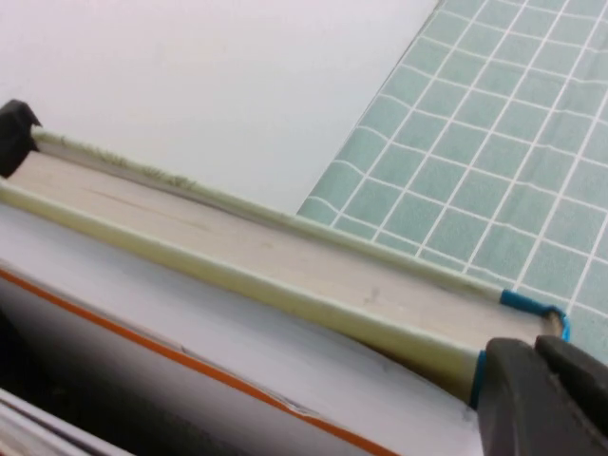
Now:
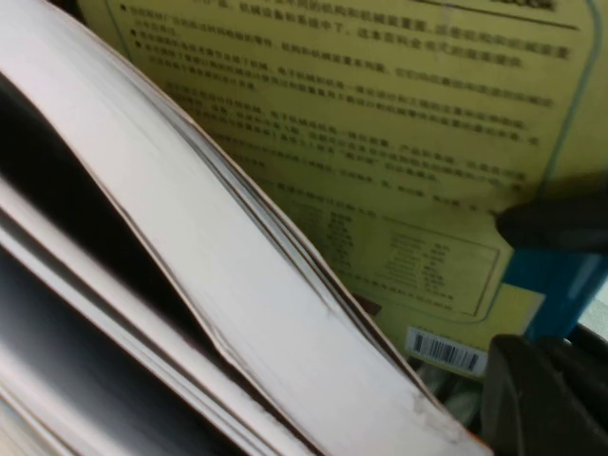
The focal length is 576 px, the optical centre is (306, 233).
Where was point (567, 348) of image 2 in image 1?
on the gripper
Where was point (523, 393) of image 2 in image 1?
on the gripper
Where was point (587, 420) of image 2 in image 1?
on the gripper
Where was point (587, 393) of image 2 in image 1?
on the gripper
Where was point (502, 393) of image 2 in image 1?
on the gripper
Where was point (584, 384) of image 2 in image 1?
on the gripper
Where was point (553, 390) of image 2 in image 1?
on the gripper
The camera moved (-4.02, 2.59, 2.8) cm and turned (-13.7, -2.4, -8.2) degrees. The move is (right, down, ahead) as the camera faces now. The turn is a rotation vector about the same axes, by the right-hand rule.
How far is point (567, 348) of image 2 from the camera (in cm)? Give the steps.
In image 1: it moves with the camera, so can't triangulate
Depth by eye ≈ 10.7 cm
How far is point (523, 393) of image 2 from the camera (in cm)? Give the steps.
In image 1: it moves with the camera, so can't triangulate
Depth by eye ≈ 8.9 cm
